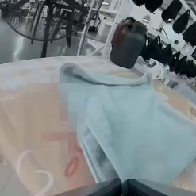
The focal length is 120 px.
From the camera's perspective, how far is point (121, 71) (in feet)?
1.69

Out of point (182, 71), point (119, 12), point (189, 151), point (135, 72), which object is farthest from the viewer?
point (182, 71)

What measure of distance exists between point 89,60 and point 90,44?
3.085 feet

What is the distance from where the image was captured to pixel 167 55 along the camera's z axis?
45.96 inches

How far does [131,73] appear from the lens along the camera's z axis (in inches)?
21.66

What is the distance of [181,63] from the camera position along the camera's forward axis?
54.20 inches

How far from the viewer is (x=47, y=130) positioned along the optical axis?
0.587 ft

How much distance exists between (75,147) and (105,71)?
1.141 feet

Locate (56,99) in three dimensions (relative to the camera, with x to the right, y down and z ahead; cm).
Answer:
(-8.4, 0.2, 24.6)

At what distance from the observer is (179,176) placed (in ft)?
0.51

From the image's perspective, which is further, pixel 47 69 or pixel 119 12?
pixel 119 12

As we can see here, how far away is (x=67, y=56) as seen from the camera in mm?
477

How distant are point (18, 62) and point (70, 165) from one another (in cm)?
34.4

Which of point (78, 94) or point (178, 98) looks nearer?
point (78, 94)

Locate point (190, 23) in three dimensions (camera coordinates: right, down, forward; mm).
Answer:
(1019, -939, 1070)

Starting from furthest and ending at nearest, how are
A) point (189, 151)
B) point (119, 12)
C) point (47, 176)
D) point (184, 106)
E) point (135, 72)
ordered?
point (119, 12)
point (135, 72)
point (184, 106)
point (189, 151)
point (47, 176)

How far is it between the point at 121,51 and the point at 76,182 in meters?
0.54

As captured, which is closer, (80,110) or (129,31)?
(80,110)

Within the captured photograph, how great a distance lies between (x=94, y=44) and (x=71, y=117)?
127.2 cm

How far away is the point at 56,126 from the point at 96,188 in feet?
0.43

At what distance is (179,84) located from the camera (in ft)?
4.99

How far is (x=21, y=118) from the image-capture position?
0.18 meters

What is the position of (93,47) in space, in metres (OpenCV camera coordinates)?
(-0.059, -0.534, 1.261)
